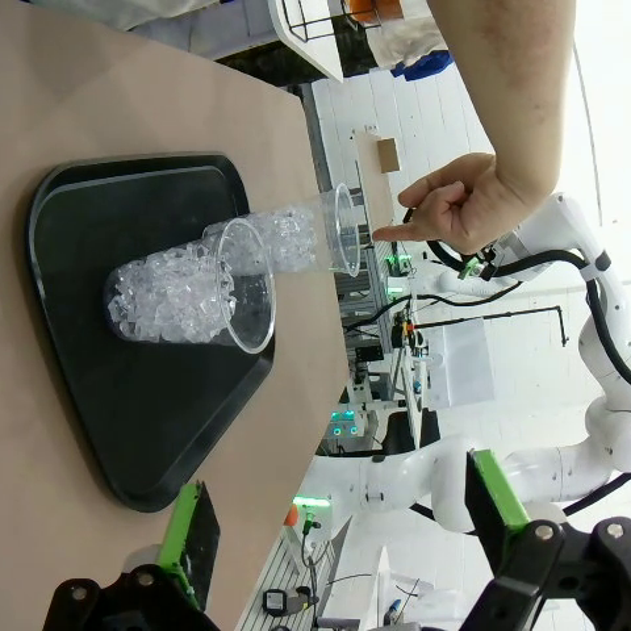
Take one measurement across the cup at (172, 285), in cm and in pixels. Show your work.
Physical size ≈ 12.8 cm
Edge pixels: (105, 285), (274, 285)
Size in pixels = 274 − 105 = 169 px
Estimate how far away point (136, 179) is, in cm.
35.7
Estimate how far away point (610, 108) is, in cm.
314.5
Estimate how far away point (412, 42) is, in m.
1.867
